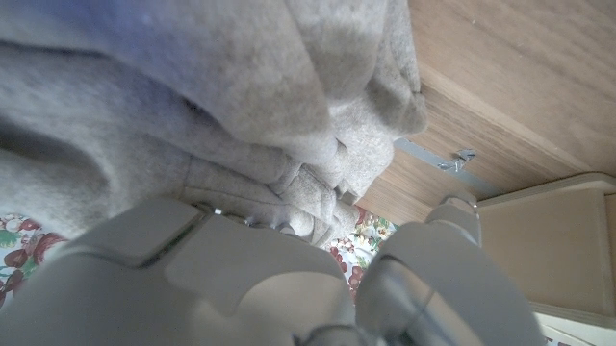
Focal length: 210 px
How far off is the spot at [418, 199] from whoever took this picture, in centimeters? 33.3 centimeters
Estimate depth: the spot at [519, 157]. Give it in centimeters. 18.4 centimeters
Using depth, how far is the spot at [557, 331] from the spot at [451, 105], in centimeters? 23.1 centimeters
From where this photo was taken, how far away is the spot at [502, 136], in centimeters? 17.0 centimeters
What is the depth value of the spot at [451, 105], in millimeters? 162 millimeters
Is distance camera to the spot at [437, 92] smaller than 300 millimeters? yes
